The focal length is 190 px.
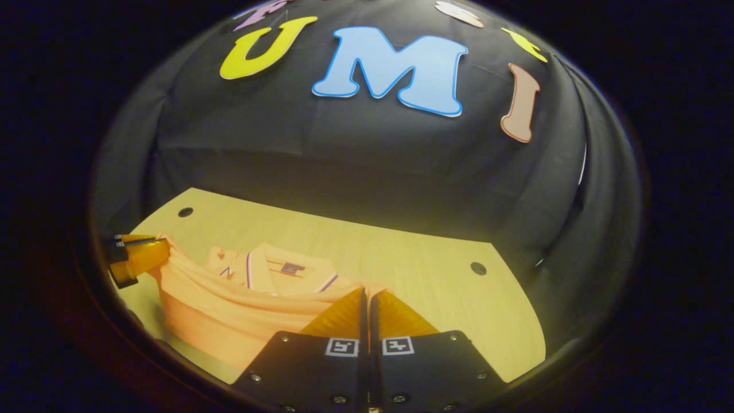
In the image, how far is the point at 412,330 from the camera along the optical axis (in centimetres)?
7.8

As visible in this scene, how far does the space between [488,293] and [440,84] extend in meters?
0.573

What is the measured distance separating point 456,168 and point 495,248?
38.3 centimetres

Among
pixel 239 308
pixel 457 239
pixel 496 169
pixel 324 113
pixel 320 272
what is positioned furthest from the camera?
pixel 457 239

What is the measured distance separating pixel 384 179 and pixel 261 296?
379 mm

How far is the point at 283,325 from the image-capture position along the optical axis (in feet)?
0.564

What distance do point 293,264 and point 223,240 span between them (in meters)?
0.188

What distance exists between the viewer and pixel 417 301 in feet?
0.968

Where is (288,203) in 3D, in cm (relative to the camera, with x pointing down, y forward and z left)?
(-2.6, 47.5, 22.2)

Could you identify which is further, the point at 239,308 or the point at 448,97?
the point at 448,97

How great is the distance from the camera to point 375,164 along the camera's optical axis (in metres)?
0.416

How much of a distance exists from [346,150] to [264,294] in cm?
36.9

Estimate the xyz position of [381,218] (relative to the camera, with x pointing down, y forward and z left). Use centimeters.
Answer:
(2.2, 49.5, -3.7)

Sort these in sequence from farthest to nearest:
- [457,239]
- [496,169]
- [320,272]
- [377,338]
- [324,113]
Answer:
[457,239]
[496,169]
[324,113]
[320,272]
[377,338]

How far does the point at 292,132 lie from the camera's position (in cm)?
37.6

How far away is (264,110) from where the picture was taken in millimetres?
340

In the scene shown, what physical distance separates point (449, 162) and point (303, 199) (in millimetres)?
392

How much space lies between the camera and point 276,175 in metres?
0.430

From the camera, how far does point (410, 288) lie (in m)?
0.323

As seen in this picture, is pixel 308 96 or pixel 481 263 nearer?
pixel 308 96

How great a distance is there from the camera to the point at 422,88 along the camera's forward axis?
1.030 feet

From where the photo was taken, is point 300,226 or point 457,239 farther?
point 457,239

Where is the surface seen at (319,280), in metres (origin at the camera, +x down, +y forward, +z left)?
(0.137, 0.293, 0.085)
